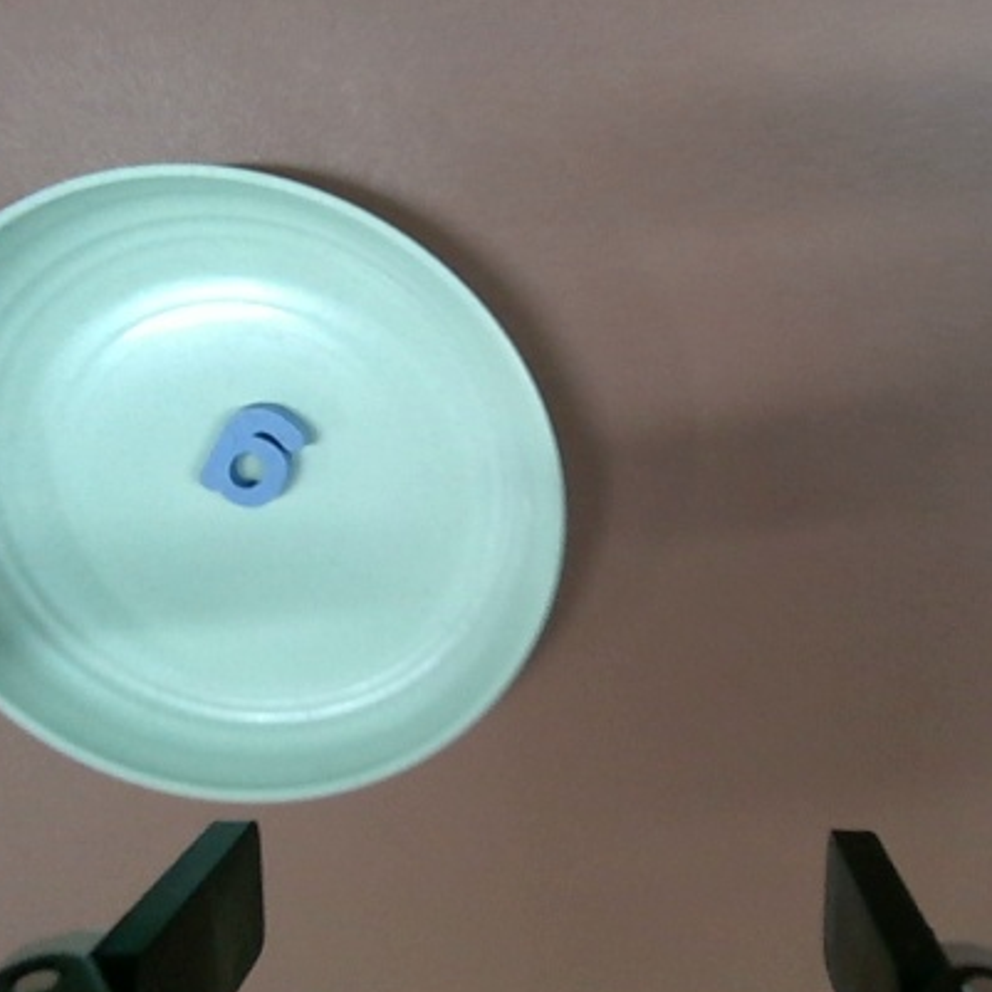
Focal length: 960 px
**Question:** Say whether the arm needs to shift left or right to align with the green plate at <206, 641>.
**Answer:** Left.

**Question:** How far forward of the tool tip is the green plate at <206, 641>, along the tool axis?
**Answer:** 157 millimeters.

**Question:** Looking through the gripper camera, what's the vertical distance between the gripper's aim line and the green plate at <206, 641>?
**Answer:** 6 millimeters up.

